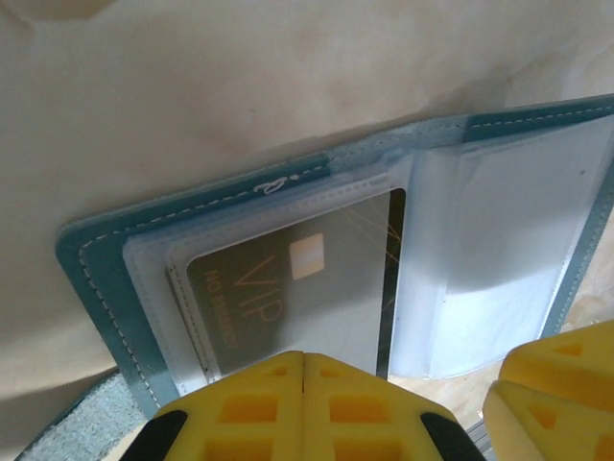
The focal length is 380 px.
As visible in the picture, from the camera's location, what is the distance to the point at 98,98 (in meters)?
0.062

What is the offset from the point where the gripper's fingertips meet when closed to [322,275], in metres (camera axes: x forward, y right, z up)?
(0.000, 0.005, 0.024)

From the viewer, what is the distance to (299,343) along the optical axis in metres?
0.103

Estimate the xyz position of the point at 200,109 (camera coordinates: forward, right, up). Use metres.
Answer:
(0.071, -0.019, 0.023)

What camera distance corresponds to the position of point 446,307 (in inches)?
4.53

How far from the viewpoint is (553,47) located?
110 mm

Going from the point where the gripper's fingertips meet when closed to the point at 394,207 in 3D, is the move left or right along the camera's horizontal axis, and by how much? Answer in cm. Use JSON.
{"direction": "right", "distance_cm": 2.3}

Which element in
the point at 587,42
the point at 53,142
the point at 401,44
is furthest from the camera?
the point at 587,42

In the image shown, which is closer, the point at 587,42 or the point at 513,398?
the point at 513,398

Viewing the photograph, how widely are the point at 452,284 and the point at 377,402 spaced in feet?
0.174

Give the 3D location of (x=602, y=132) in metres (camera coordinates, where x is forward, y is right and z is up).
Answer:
(0.103, 0.083, 0.028)

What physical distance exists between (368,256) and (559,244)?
7.1 centimetres

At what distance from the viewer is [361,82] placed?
85 millimetres

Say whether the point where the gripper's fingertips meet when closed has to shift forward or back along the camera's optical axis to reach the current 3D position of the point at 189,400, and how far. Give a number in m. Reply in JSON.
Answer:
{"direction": "back", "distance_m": 0.026}

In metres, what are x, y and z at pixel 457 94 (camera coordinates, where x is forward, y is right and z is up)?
(0.101, 0.042, 0.037)

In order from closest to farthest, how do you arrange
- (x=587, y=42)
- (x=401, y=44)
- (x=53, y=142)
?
(x=53, y=142) < (x=401, y=44) < (x=587, y=42)

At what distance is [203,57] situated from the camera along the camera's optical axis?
67 mm

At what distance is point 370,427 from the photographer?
0.060 meters

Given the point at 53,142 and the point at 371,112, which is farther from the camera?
the point at 371,112

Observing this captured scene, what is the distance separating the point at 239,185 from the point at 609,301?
310 millimetres

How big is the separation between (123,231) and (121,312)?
0.018 meters

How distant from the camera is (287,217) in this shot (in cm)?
8.1

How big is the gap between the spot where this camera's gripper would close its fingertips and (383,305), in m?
0.033

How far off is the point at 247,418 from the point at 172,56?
6.8 cm

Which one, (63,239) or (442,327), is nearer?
(63,239)

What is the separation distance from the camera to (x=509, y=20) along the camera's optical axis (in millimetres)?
97

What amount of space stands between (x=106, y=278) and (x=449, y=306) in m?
0.094
